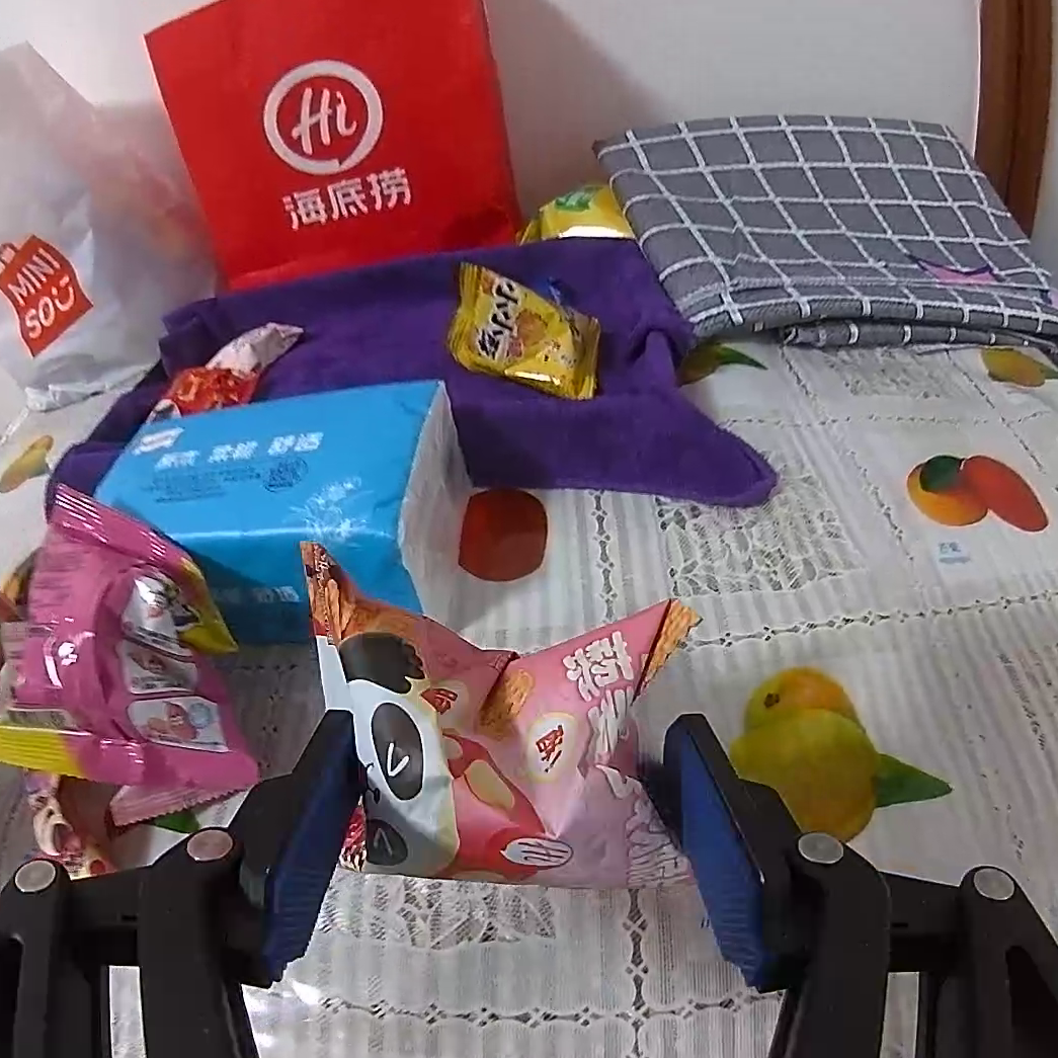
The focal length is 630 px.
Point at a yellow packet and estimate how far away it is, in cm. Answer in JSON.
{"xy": [524, 333], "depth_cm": 29.7}
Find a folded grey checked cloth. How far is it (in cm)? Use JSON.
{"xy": [828, 222], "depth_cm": 35.4}
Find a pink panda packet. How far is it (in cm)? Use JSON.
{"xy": [504, 738], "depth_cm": 10.7}
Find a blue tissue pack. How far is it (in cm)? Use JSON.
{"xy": [281, 485], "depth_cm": 20.1}
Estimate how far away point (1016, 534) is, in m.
0.213
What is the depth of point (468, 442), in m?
0.263
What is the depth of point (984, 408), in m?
0.273
